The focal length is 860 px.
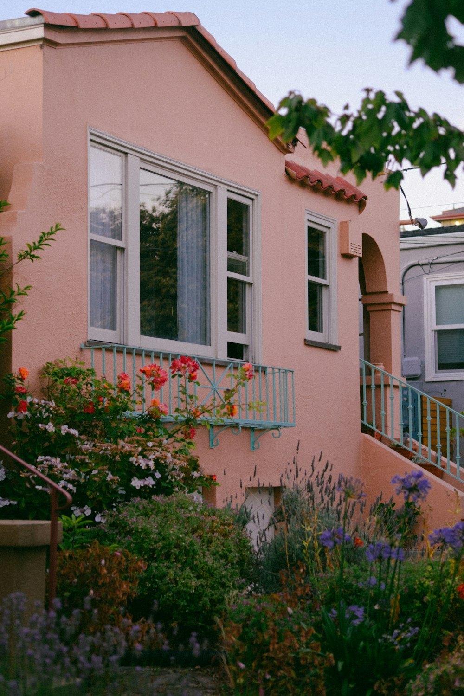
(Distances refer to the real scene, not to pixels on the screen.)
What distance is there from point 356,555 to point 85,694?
2.70 m

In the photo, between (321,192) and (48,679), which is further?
(321,192)

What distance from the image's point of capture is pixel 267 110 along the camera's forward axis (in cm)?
932

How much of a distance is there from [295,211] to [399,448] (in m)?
3.47

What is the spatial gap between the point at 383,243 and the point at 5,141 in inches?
260

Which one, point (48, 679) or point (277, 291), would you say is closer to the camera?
point (48, 679)

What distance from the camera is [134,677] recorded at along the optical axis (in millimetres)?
3500

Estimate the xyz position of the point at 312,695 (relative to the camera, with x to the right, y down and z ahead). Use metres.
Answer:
(0.38, 1.65, 4.10)

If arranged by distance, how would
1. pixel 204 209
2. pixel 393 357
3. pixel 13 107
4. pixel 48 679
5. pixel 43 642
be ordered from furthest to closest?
pixel 393 357, pixel 204 209, pixel 13 107, pixel 43 642, pixel 48 679

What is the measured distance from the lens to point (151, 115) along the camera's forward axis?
8.02 m

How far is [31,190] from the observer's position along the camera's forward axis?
6.76 meters

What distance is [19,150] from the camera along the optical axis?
7000mm

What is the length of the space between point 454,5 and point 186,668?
3928mm

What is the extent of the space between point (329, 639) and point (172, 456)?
8.86 feet

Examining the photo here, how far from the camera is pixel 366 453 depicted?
10586 millimetres

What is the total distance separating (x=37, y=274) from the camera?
6.74m

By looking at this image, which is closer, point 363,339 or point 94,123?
point 94,123

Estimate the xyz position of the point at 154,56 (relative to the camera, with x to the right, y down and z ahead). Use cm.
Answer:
(-73, -275, 813)

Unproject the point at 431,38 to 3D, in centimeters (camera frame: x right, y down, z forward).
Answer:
(60, -93, 259)

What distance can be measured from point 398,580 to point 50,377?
325 centimetres

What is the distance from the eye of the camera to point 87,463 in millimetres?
6195

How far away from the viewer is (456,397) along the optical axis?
14398 millimetres

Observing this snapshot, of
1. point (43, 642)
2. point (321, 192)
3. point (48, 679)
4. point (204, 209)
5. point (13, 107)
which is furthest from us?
point (321, 192)
